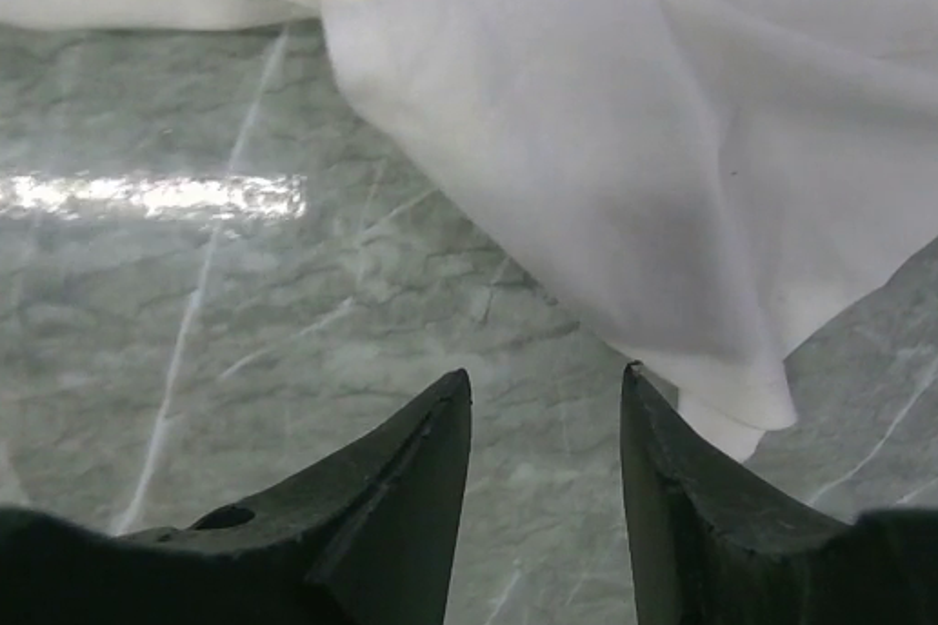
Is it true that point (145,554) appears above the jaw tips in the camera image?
No.
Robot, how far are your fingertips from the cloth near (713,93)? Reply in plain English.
From the fingertips, the distance to the cloth near (713,93) comes to 9.2 cm.
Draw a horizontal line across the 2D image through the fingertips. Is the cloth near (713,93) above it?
Yes.
